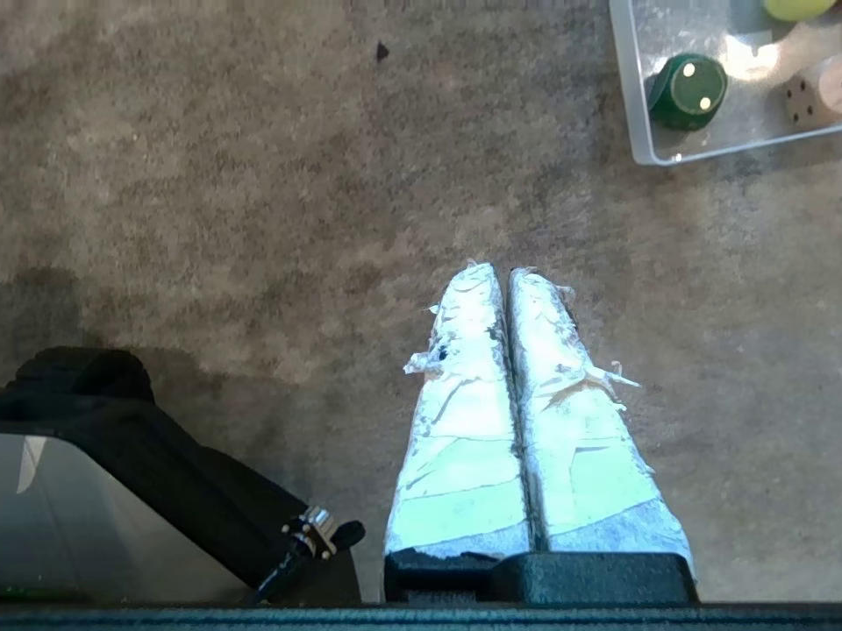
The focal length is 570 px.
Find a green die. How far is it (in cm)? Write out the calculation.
Location: (686, 91)
Endpoints: (655, 79), (720, 105)
Size in the image = sqrt((720 - 655)^2 + (105 - 79)^2) = 70 px
Actual size: about 5.8 cm
Depth = focal length * actual size / size in the image = 570 * 5.8 / 70 = 47.2 cm
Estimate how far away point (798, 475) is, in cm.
56.5
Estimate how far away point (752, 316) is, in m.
0.543
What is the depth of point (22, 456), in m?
0.306
